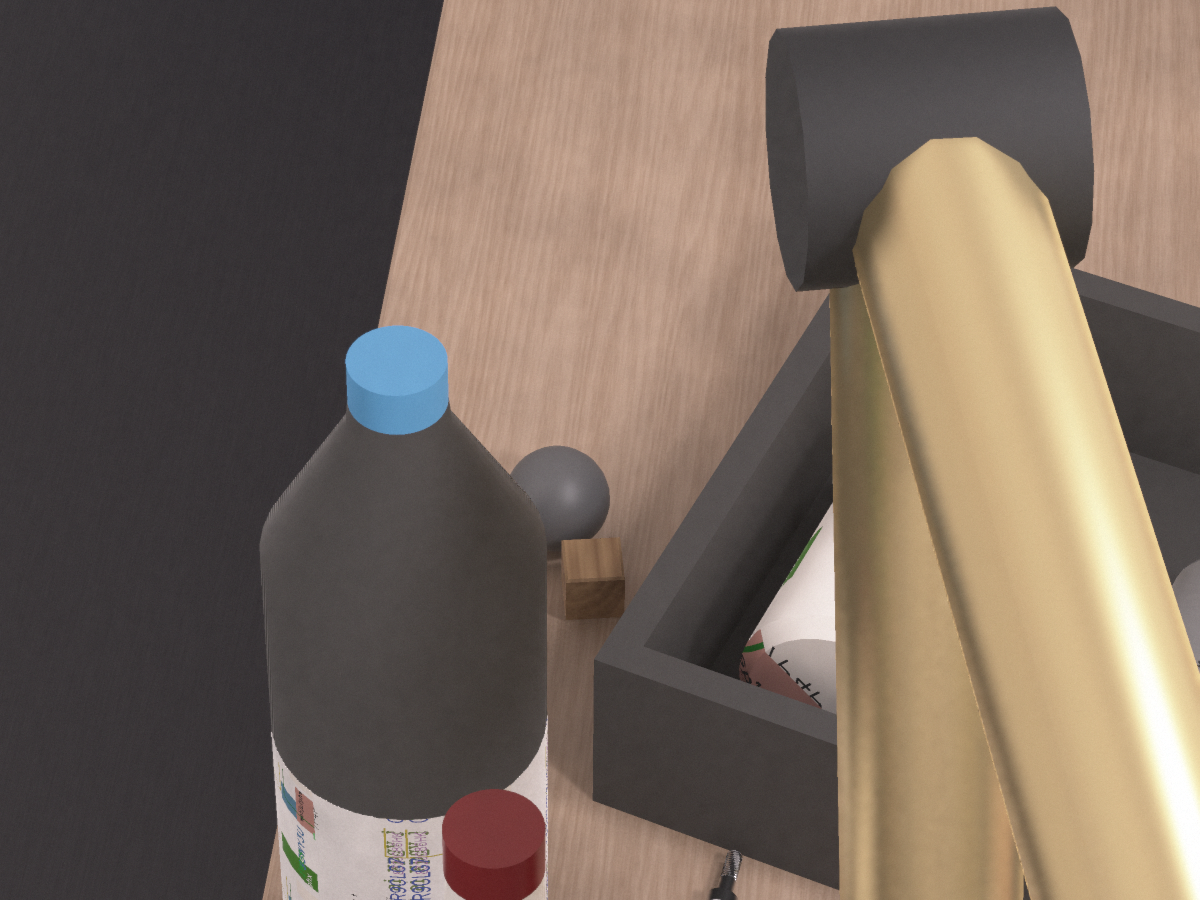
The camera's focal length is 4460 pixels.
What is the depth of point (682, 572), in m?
1.577
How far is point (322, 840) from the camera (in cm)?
141.1
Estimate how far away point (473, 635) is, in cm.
134.0
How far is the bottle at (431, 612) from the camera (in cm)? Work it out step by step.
Actual size ≈ 8.6 cm
Edge pixels: (264, 613), (546, 612)
Size in pixels = √((546 − 264)² + (613 − 612)²) = 282 px
Distance from the camera = focal length × actual size / size in pixels = 4460 × 8.6 / 282 = 136.0 cm
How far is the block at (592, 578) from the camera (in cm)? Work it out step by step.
Actual size ≈ 2.9 cm
Edge pixels: (590, 539), (595, 618)
Size in pixels = √((595 − 590)² + (618 − 539)²) = 79 px
Distance from the camera = focal length × actual size / size in pixels = 4460 × 2.9 / 79 = 163.7 cm
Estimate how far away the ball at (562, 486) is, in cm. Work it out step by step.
Actual size ≈ 3.8 cm
Edge pixels: (544, 447), (588, 538)
Size in pixels = √((588 − 544)² + (538 − 447)²) = 101 px
Distance from the camera = focal length × actual size / size in pixels = 4460 × 3.8 / 101 = 167.8 cm
